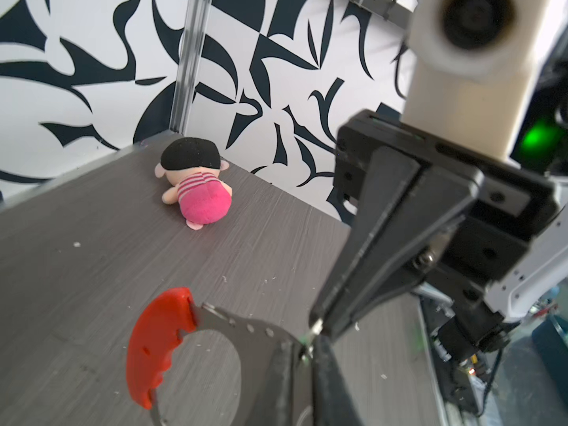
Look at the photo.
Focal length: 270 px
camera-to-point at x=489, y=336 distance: 437 millimeters
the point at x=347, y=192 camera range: 167 millimeters
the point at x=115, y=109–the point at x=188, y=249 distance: 325 millimeters
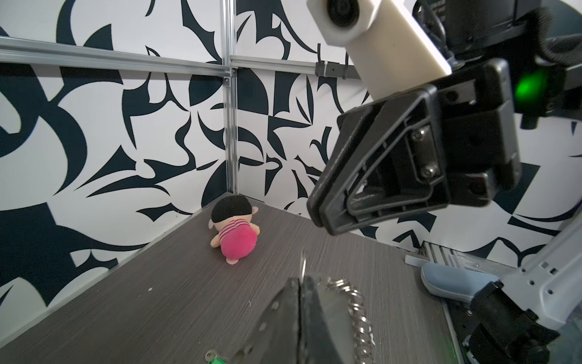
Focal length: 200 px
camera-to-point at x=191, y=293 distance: 431 millimeters
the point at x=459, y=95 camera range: 108 millimeters
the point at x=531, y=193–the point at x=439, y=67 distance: 671 millimeters
